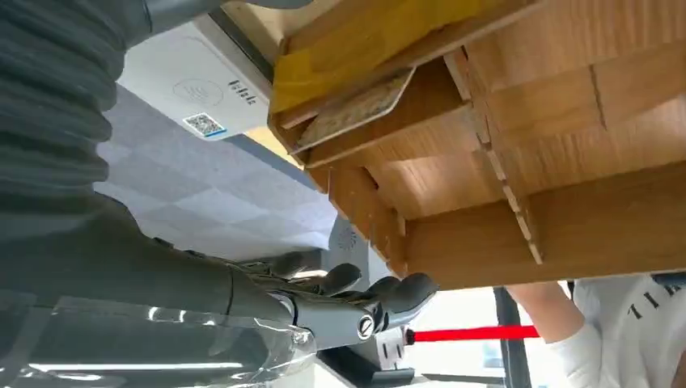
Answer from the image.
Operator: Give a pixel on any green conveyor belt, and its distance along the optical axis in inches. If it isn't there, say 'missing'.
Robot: missing
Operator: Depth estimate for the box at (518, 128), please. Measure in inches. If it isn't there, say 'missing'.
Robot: 7.8 in.
